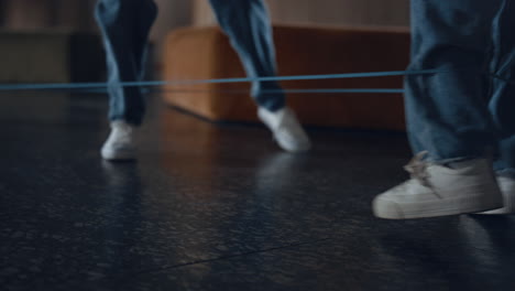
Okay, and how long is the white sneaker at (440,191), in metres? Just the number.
0.26
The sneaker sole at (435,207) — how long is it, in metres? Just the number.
0.27
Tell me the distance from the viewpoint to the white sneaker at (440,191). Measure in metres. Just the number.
1.97
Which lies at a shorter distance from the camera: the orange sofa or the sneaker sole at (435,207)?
sneaker sole
